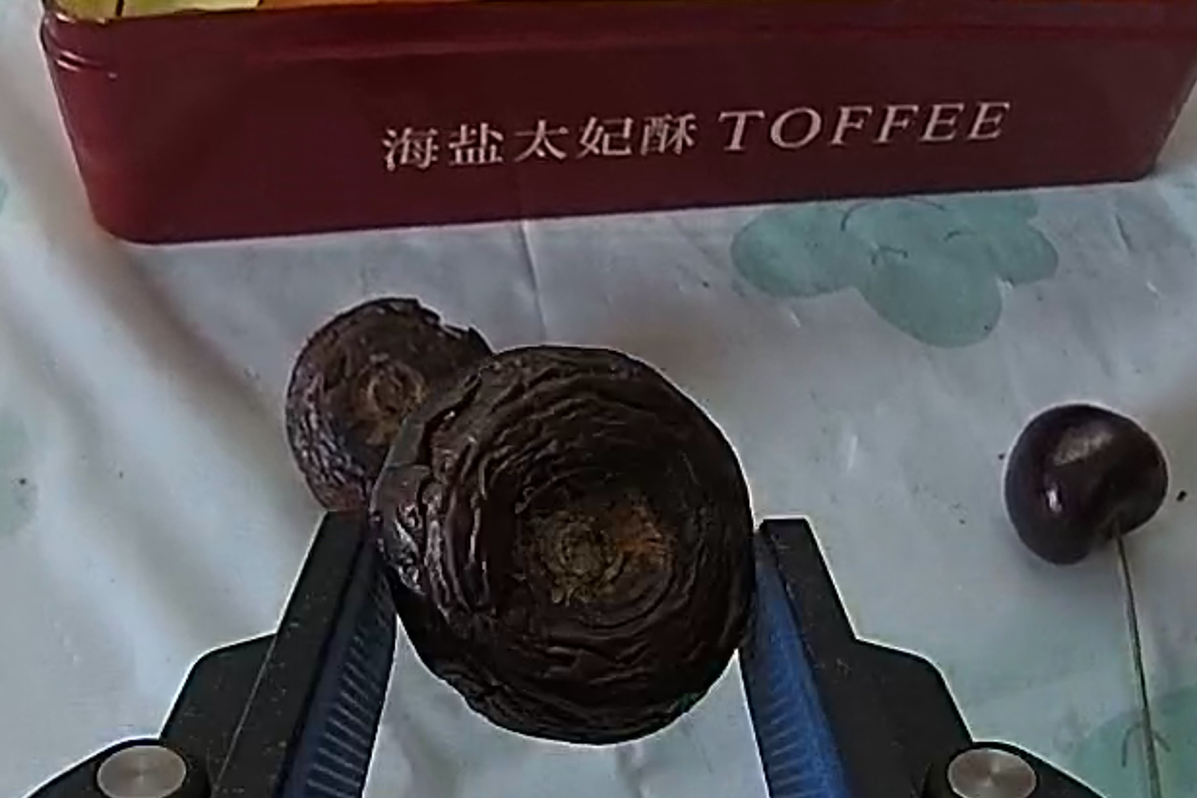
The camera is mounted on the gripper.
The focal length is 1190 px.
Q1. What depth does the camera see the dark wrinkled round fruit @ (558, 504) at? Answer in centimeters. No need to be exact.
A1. 11 cm

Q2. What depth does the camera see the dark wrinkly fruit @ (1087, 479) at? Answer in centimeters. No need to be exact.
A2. 17 cm

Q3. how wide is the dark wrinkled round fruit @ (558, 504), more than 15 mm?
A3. yep

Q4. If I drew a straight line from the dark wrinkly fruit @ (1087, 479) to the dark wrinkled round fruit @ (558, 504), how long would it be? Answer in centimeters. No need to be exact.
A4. 11 cm

